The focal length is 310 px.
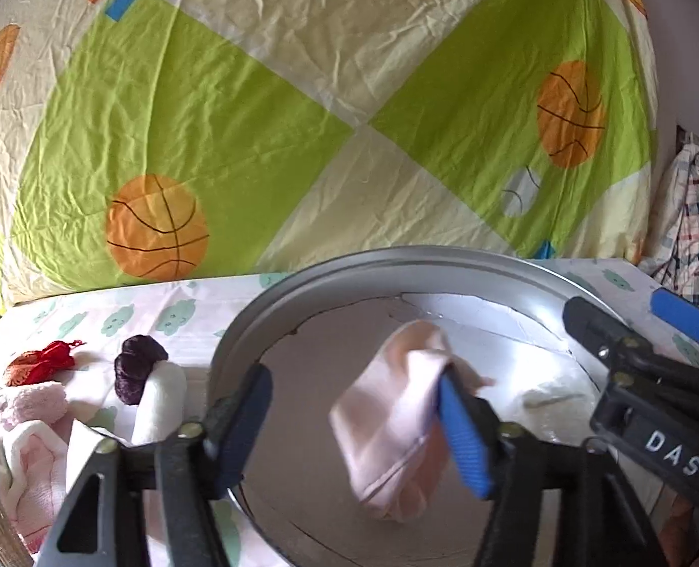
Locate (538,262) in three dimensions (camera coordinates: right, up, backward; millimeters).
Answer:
(266, 31, -376)

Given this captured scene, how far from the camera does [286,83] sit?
25.0 centimetres

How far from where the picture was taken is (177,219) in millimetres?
307

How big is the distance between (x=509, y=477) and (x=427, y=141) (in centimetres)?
33.7

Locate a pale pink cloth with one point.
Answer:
(389, 430)

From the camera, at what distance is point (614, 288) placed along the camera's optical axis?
31.1cm

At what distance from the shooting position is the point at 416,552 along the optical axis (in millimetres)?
103

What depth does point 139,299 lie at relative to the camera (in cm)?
33.7

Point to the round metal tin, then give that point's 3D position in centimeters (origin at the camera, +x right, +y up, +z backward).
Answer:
(238,329), at (-6.8, -2.8, -18.0)

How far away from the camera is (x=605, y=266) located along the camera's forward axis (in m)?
0.366

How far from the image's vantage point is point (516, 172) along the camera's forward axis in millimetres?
333

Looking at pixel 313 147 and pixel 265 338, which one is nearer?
pixel 265 338

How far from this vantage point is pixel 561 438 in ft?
0.434

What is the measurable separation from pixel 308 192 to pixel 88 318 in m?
0.339

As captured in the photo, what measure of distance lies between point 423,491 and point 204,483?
0.327 ft

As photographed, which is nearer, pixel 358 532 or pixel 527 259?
pixel 358 532

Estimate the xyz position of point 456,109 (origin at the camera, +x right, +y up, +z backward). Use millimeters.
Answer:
(122, 200, -298)

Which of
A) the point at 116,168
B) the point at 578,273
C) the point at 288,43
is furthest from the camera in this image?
the point at 578,273

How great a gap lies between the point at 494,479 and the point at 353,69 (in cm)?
32.4
